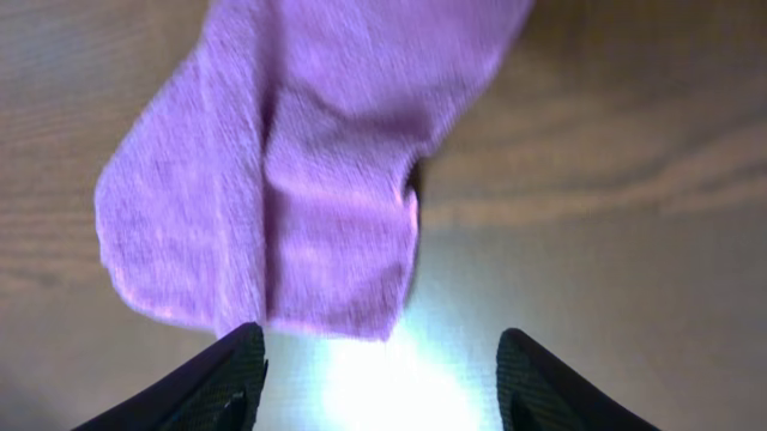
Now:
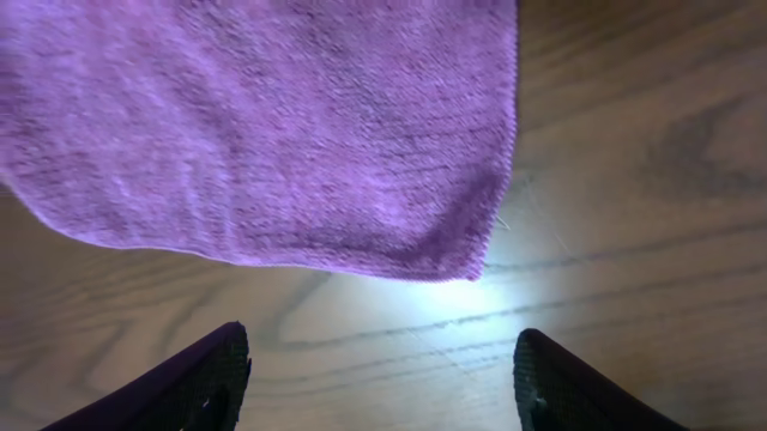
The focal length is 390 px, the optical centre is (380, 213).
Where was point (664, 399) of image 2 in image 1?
out of view
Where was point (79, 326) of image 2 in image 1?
out of view
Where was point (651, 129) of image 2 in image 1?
out of view
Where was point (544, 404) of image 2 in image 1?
on the gripper
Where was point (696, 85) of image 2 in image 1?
out of view
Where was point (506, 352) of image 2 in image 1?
out of view
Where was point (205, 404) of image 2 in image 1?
on the gripper
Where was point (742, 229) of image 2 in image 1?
out of view
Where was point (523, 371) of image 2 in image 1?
on the gripper
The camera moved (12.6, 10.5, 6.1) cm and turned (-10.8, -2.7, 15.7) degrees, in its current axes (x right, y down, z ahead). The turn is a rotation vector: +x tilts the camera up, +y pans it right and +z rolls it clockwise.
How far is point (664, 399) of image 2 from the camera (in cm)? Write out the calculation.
Match in image 1: out of view, so can't triangulate
Estimated depth ~ 19.9 cm
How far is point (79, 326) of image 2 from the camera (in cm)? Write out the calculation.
Match in image 1: out of view, so can't triangulate
Estimated depth ~ 28.5 cm
